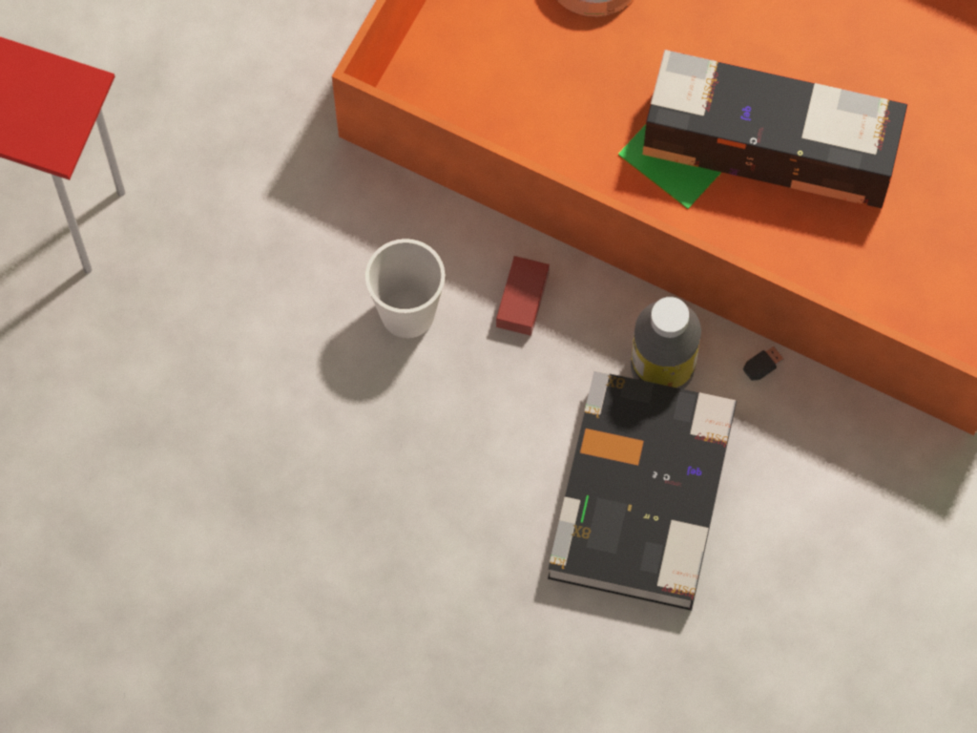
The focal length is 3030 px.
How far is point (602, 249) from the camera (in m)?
2.559
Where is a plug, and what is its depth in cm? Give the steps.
Position in the image: (762, 364)
Opposite edges: (746, 374), (779, 353)
Span in the image = √((779 − 746)² + (374 − 353)²) = 39 px
Actual span ≈ 3.4 cm
Distance = focal length × actual span / span in the image = 3030 × 3.4 / 39 = 264.2 cm
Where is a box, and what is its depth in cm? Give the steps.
Position in the image: (774, 129)
Opposite edges: (651, 101), (895, 156)
Span in the image = √((895 − 651)² + (156 − 101)²) = 250 px
Actual span ≈ 20.9 cm
Distance = focal length × actual span / span in the image = 3030 × 20.9 / 250 = 253.3 cm
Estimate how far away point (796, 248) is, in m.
2.582
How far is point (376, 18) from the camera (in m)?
2.533
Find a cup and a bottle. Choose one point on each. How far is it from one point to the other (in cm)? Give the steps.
Cup: at (405, 285), depth ≈ 256.3 cm
Bottle: at (666, 344), depth ≈ 245.1 cm
Difference in the image plane ≈ 21.9 cm
Depth difference = 256.3 − 245.1 = 11.2 cm
Distance = √(difference in the image plane² + depth difference²) = √(21.9² + 11.2²) = 24.6 cm
